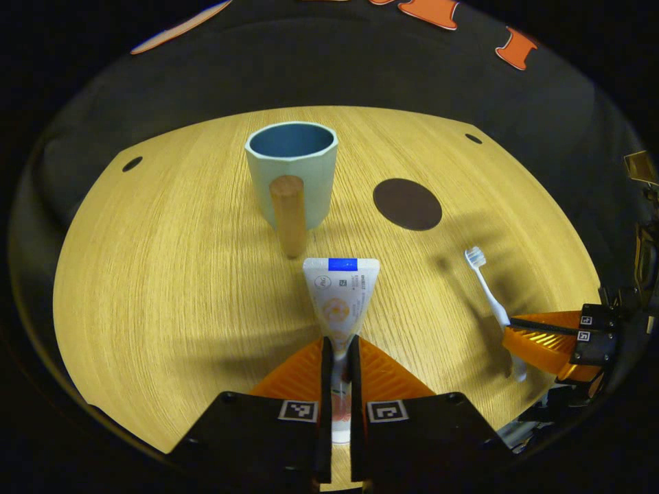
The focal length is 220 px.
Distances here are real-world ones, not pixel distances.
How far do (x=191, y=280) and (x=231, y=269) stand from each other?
0.05 m

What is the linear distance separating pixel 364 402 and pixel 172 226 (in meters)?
0.30

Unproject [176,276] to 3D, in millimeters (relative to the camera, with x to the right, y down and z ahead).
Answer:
(-173, 37, 202)

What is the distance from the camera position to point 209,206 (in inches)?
10.07

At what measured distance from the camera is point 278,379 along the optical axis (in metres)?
0.09

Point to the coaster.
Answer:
(407, 203)

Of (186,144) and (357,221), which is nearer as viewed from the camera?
(357,221)

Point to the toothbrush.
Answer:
(487,289)

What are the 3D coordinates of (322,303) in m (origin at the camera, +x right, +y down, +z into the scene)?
(-0.004, 0.039, 0.130)

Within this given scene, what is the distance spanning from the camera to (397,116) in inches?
18.17

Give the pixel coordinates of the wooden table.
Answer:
(162, 275)

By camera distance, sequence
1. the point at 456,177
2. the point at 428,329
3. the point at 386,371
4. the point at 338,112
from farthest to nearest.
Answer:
the point at 338,112 > the point at 456,177 > the point at 428,329 > the point at 386,371

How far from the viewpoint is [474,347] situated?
175mm

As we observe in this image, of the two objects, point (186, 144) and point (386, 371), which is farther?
point (186, 144)

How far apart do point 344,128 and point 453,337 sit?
0.45 metres

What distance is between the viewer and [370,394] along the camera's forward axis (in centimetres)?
8.2

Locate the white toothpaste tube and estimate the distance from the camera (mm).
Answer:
[341,291], 130 mm

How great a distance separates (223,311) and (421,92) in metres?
0.72

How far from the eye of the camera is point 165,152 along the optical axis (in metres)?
0.35

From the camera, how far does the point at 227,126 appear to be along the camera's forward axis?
0.40 m

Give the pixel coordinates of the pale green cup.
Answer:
(292,168)

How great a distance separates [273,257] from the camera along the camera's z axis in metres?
0.22
